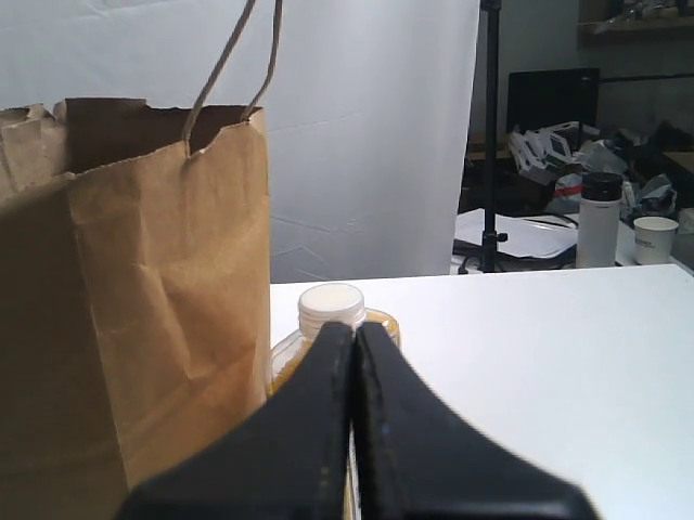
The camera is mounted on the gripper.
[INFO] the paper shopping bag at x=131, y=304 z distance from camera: 9 inches
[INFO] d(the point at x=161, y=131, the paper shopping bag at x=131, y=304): 8 inches
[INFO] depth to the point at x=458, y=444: 3 inches
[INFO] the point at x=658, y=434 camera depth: 17 inches
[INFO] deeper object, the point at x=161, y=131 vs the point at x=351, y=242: The point at x=351, y=242
